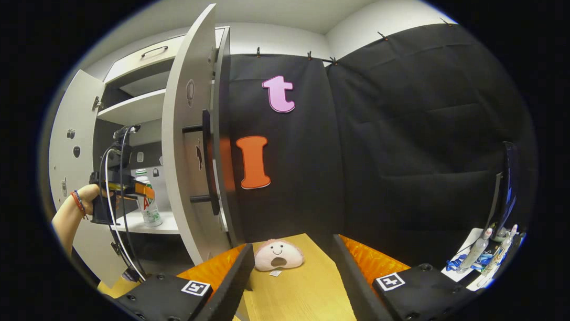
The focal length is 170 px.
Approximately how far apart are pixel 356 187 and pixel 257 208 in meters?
0.654

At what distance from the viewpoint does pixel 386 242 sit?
2.508 ft

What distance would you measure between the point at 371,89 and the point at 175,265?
1.402 m

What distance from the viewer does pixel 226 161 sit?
0.521m

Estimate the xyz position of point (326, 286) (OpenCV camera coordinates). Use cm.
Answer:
(16.5, 56.2, 47.0)

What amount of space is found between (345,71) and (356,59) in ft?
0.477

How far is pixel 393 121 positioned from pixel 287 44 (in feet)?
3.911

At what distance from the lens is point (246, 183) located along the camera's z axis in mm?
952

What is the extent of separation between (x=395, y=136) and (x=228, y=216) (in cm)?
87.9

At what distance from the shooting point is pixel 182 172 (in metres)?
0.185

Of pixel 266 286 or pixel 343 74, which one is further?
pixel 343 74

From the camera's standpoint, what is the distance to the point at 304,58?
109.4cm

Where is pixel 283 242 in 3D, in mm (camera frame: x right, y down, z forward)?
(-8, 416, 671)

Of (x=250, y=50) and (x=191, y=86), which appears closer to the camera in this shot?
(x=191, y=86)

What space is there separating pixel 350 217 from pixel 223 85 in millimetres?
1146

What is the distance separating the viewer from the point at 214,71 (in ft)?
1.393

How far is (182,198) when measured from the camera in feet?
0.546

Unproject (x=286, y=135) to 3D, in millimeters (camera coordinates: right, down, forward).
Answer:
(6, -177, 1025)

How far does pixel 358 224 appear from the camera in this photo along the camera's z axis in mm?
985

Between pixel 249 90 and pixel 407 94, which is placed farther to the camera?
pixel 249 90

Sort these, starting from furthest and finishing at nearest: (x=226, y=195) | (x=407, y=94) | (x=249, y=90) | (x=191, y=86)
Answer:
1. (x=249, y=90)
2. (x=407, y=94)
3. (x=226, y=195)
4. (x=191, y=86)

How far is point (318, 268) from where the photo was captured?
60.6 centimetres

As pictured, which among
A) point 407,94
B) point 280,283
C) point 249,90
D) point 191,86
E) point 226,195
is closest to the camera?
point 191,86
